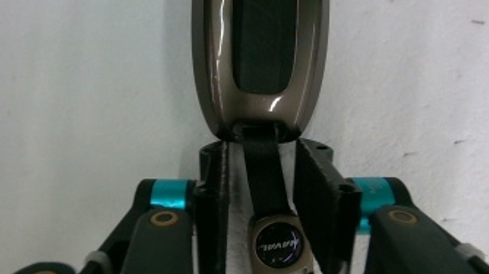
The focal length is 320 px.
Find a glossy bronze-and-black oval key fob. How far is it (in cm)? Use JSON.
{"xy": [259, 54], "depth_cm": 9.2}
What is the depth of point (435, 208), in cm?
11.4
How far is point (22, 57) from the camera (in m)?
0.10
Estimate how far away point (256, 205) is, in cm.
10.1
